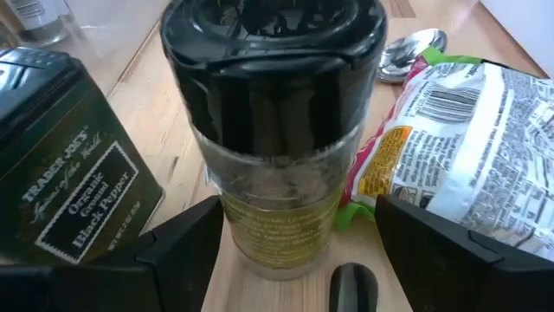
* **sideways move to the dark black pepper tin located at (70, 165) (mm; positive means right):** -78
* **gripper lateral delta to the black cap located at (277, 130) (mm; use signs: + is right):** -10
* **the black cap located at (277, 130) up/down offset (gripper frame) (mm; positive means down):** -42
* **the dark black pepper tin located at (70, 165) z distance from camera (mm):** 90
